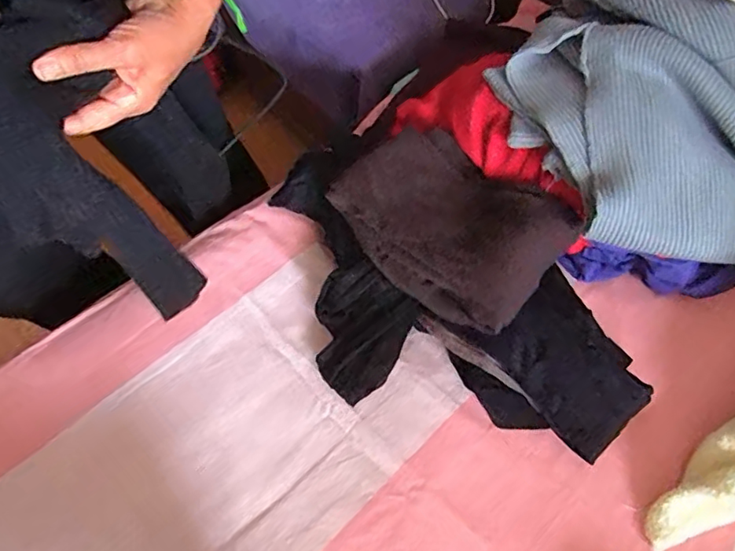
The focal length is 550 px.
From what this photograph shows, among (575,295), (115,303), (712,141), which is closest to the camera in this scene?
(712,141)

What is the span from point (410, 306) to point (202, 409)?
0.724 feet

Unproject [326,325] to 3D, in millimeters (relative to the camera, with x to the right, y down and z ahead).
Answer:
(-37, 49, 576)

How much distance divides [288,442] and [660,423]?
1.107ft

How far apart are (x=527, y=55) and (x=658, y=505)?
1.409 feet

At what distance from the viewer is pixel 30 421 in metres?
0.59

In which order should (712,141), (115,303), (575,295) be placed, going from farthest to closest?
(115,303), (575,295), (712,141)

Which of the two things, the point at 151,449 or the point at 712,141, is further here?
the point at 151,449

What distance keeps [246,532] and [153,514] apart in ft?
0.29

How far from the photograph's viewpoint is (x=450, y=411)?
0.51 m

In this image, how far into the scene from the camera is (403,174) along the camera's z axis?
0.57m

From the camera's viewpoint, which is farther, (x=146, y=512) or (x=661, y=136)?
(x=146, y=512)

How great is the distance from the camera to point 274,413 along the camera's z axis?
0.55 meters

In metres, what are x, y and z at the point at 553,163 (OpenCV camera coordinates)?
(0.183, -0.110, 0.510)

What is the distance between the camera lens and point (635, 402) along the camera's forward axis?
0.45 meters

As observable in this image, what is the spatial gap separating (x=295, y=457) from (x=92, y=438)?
19.6cm

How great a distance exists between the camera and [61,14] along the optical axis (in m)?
0.41

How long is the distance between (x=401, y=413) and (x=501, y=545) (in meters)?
0.14

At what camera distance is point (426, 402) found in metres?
0.52

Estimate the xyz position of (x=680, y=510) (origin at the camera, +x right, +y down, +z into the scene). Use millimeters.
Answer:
(250, 187, 425)

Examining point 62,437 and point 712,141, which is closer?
point 712,141

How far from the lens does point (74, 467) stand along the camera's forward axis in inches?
22.29

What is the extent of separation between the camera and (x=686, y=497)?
0.42m
